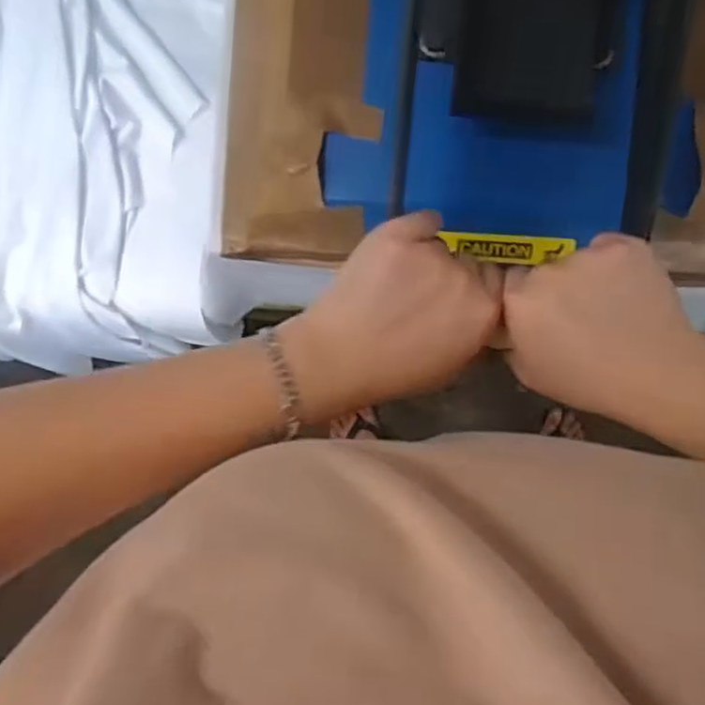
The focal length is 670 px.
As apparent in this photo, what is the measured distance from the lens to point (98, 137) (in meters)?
0.620

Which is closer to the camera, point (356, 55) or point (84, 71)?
point (356, 55)

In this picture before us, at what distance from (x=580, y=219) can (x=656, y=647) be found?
0.312 meters

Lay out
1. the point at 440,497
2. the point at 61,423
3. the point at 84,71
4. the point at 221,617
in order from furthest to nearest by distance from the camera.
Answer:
the point at 84,71
the point at 61,423
the point at 440,497
the point at 221,617

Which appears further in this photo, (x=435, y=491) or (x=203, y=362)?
(x=203, y=362)

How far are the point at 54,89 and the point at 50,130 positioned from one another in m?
0.035

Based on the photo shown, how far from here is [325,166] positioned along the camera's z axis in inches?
17.30

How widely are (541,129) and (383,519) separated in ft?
1.003

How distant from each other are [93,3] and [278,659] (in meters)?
0.617

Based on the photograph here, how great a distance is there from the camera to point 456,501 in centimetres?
23.1

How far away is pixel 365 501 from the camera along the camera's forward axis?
222 mm

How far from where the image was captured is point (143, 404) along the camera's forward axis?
1.122 feet

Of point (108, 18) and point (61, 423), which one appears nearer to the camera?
point (61, 423)

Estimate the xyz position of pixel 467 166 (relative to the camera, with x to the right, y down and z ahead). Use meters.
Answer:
(0.081, -0.127, 0.446)

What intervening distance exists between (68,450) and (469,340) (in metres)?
0.191

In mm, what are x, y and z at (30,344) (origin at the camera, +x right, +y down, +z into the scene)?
(-298, -9, 686)

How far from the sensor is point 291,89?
1.454 ft

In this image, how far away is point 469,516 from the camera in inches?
8.82

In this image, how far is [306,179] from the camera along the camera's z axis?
441 mm

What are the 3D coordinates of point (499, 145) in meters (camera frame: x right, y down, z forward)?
(0.101, -0.139, 0.434)

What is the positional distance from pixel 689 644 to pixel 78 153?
0.606 metres

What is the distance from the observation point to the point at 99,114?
0.618 metres

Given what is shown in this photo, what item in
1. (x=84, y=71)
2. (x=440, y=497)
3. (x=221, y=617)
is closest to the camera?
(x=221, y=617)
